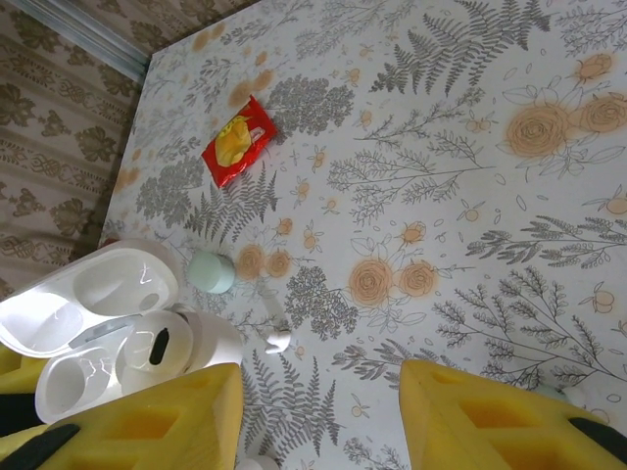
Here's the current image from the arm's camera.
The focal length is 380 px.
Question: Could you work out the distance between the pale green disc at pixel (211, 273) and the open case at pixel (109, 347), in inches? Format: JSON
Answer: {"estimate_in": 12.0}

Question: Could you work out the distance between the point at (158, 422) and the point at (89, 26), in inches? Format: JSON
Answer: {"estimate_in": 31.8}

Question: Could you work out the distance between the point at (94, 260) and the point at (491, 268), in inches? Format: JSON
Answer: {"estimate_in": 10.1}

Question: Could you work out the distance between the point at (533, 307) and the point at (2, 223), in inches? Format: JSON
Answer: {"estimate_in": 28.3}

Question: Please report the distance between the lens and the point at (158, 422). Answer in inches. Format: JSON
Answer: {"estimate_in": 2.8}

Question: Depth-wise, which is further back, the point at (319, 103) or the point at (533, 307)? Format: JSON
Answer: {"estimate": "point at (319, 103)"}

